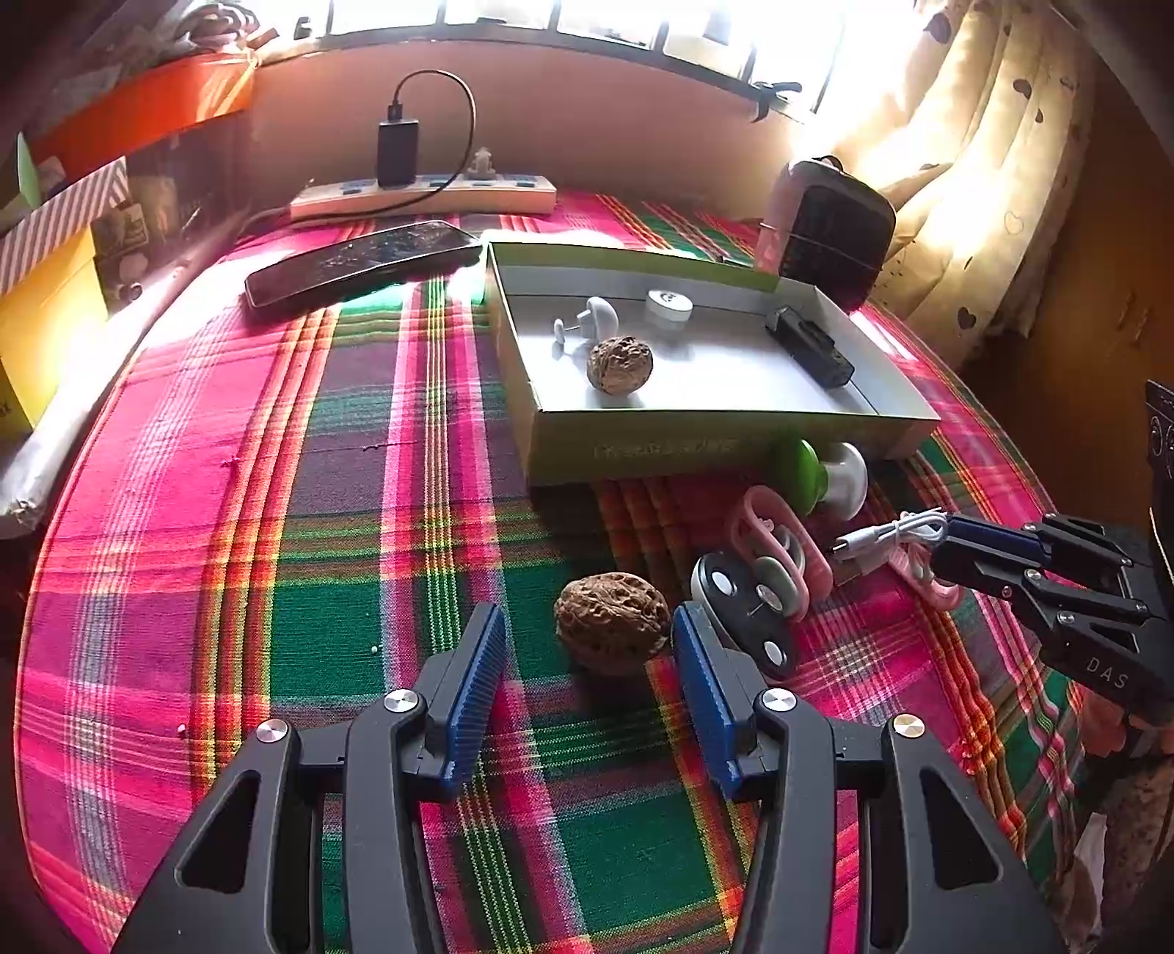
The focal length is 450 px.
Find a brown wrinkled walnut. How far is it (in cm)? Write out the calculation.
Position in the image: (613, 617)
Opposite edges: (558, 632), (669, 616)
Apparent span = √((669 - 558)² + (632 - 616)²) = 112 px
Physical span ≈ 2.9 cm
Distance = focal length × physical span / apparent span = 450 × 2.9 / 112 = 11.7 cm
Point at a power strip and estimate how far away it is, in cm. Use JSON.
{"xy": [499, 194], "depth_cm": 34.1}
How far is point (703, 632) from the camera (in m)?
0.100
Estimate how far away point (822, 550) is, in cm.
16.9
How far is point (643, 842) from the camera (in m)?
0.094
